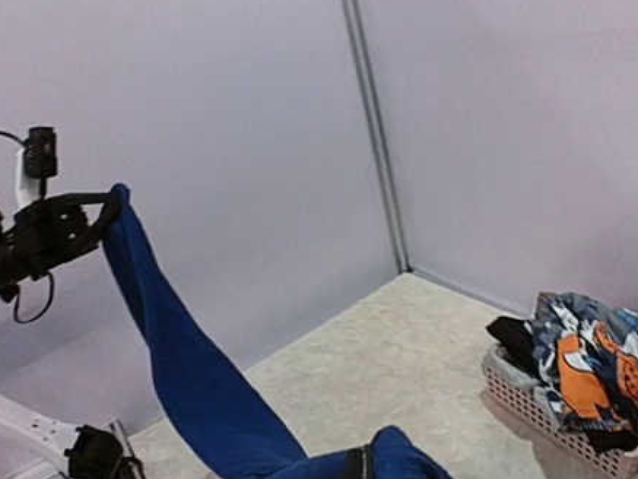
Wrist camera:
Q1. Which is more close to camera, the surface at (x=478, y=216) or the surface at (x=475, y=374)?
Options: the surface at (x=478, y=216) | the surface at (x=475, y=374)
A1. the surface at (x=475, y=374)

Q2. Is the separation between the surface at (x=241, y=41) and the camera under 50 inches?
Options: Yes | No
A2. Yes

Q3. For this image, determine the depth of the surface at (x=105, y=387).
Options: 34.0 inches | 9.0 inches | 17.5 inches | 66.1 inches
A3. 34.0 inches

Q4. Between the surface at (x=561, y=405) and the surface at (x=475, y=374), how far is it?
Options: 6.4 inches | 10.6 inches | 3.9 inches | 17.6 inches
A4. 10.6 inches

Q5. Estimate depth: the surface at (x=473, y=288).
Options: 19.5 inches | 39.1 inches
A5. 39.1 inches

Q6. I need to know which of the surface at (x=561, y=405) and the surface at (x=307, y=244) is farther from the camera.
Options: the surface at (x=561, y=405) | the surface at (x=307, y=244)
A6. the surface at (x=307, y=244)

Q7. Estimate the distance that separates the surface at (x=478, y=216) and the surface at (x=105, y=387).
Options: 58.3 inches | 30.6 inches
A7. 30.6 inches

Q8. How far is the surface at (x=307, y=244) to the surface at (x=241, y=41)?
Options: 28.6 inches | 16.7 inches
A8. 16.7 inches

